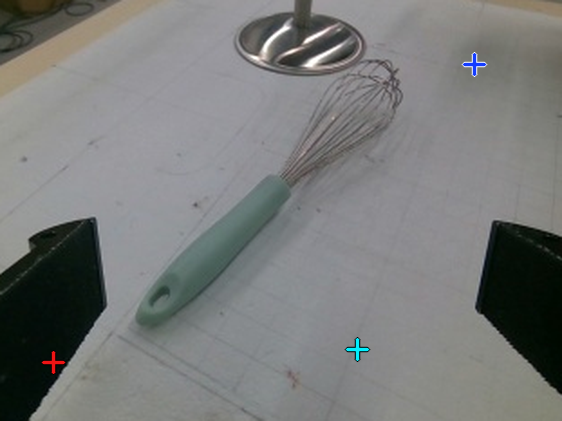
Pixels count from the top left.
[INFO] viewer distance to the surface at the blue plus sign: 45 cm.
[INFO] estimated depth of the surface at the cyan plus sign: 22 cm.
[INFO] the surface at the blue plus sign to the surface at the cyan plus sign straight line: 37 cm.
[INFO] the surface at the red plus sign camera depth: 7 cm.
